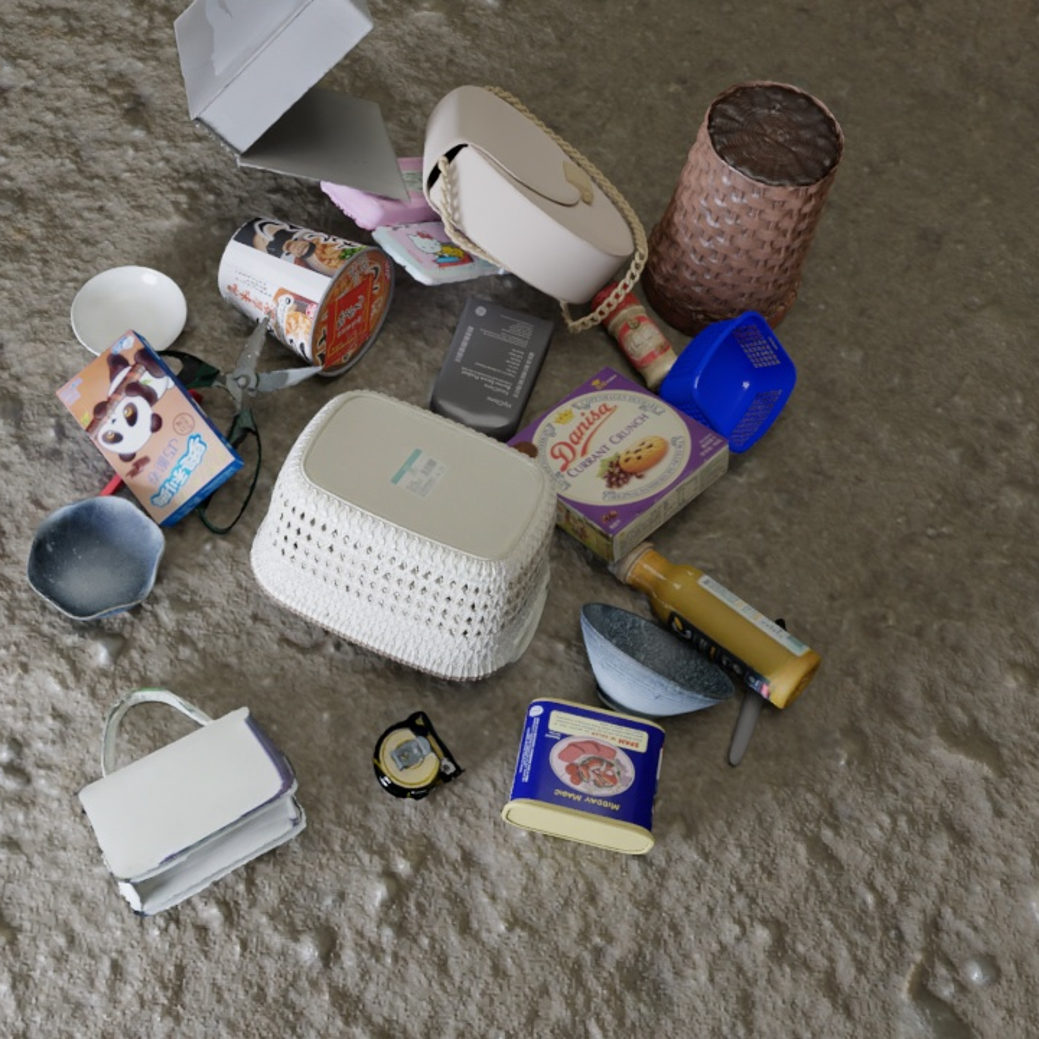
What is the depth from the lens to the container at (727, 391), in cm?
118.4
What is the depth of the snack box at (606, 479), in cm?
114.7
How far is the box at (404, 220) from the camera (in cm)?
122.7
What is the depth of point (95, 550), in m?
1.062
